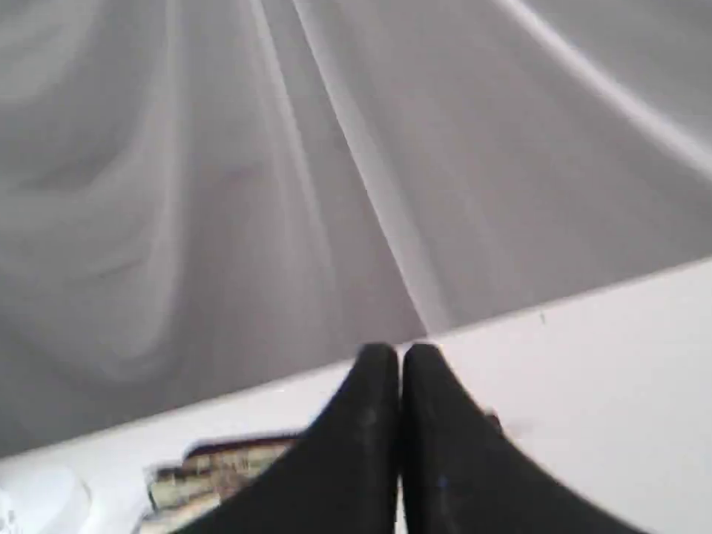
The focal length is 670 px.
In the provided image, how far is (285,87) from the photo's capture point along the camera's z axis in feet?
3.114

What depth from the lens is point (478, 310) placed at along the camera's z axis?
1.141 metres

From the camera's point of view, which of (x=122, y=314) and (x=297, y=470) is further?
(x=122, y=314)

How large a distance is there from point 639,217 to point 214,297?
2.311 ft

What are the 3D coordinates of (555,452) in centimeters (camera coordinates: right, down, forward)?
(14.9, 13.8, 49.9)

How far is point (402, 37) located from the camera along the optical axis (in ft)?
3.054

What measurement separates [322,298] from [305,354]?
113 millimetres

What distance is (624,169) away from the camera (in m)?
1.036

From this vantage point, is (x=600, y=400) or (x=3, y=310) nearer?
(x=600, y=400)

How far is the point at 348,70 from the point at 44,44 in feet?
1.340

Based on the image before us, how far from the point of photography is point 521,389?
0.573 metres

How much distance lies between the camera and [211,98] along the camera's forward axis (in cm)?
95.1

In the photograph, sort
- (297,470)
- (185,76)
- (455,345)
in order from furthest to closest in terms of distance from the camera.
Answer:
(185,76) > (455,345) > (297,470)

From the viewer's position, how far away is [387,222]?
1039 millimetres

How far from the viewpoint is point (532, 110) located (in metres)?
0.984

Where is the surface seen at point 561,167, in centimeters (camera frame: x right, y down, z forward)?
(32.4, -15.6, 102.8)

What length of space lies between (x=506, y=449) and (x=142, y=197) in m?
0.988
